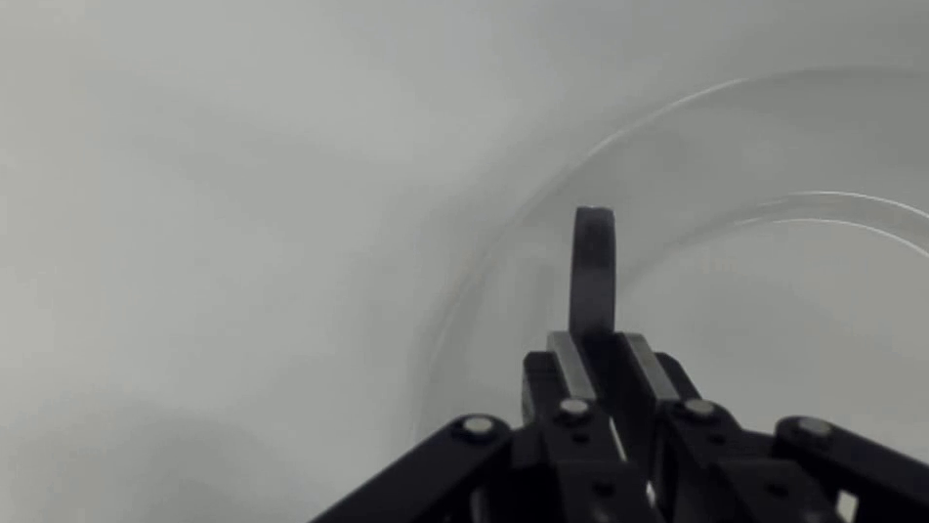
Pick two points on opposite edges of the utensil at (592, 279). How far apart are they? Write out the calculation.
True size ≈ 3.3 cm
Edge pixels: (591, 337), (595, 208)
Apparent size = √((595 − 591)² + (337 − 208)²) = 129 px
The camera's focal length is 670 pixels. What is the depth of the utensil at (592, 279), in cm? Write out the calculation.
Distance from the camera = focal length × true size / apparent size = 670 × 3.3 / 129 = 17.1 cm
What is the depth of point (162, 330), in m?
0.223
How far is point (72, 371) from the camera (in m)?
0.225
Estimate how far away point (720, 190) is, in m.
0.207
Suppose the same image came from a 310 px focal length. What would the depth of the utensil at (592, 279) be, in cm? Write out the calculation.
Distance from the camera = focal length × true size / apparent size = 310 × 3.3 / 129 = 7.9 cm
